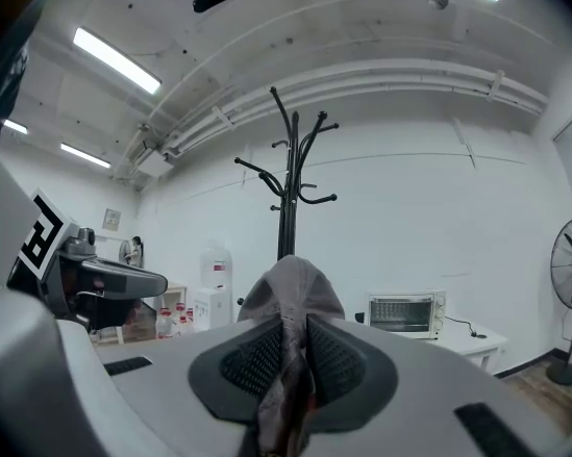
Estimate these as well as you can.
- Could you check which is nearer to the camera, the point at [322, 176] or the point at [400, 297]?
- the point at [400, 297]
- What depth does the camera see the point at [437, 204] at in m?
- ~0.99 m
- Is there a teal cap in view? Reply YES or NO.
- NO
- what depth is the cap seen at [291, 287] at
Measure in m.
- ~0.11 m
